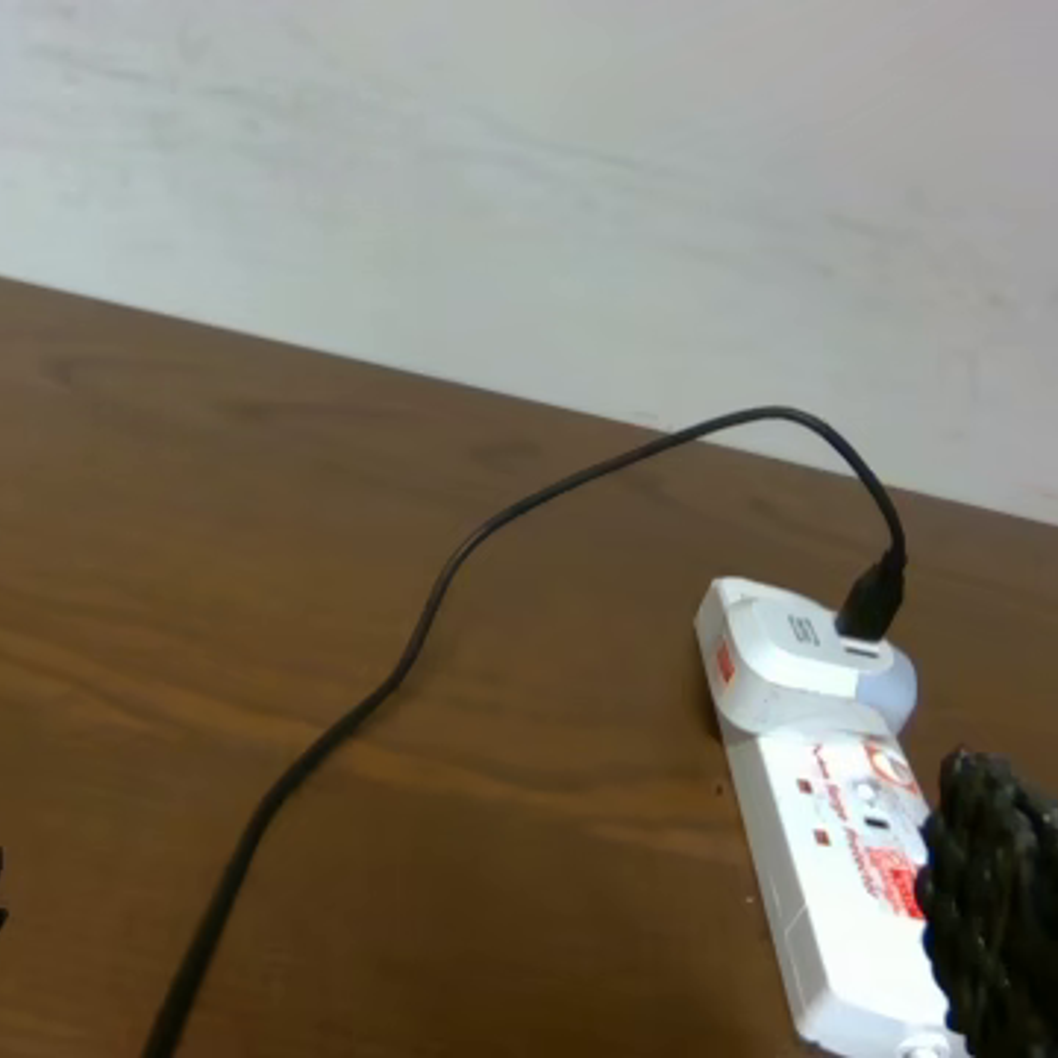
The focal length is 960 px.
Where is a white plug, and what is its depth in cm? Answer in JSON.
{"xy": [815, 689], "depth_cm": 33.8}
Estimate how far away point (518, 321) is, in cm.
59.5
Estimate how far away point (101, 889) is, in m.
0.268
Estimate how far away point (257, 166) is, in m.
0.561
